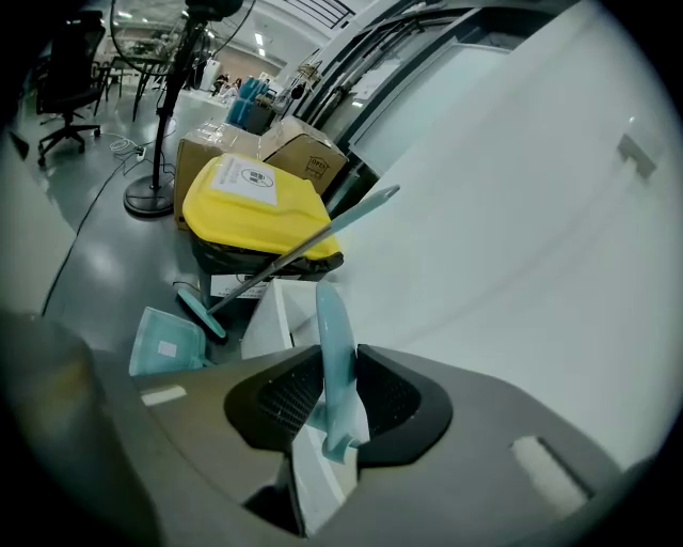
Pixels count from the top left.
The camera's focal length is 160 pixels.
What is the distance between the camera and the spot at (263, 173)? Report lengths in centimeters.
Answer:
38.6
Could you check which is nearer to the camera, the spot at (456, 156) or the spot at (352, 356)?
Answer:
spot at (352, 356)
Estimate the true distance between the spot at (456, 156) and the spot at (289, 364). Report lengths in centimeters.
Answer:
41.2
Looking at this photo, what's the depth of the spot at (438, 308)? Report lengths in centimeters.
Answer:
26.3
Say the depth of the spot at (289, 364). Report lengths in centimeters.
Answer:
7.6
